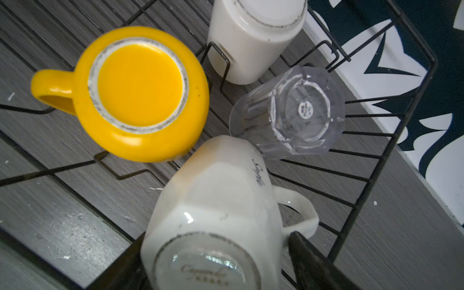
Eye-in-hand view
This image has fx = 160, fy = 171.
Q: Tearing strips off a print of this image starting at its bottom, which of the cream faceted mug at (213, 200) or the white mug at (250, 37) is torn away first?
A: the cream faceted mug
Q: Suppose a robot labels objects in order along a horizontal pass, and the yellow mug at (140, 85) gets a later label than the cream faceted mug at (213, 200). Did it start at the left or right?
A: right
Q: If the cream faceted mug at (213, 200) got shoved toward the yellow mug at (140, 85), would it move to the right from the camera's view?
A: no
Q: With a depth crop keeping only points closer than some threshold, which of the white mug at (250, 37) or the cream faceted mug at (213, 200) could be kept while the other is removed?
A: the cream faceted mug
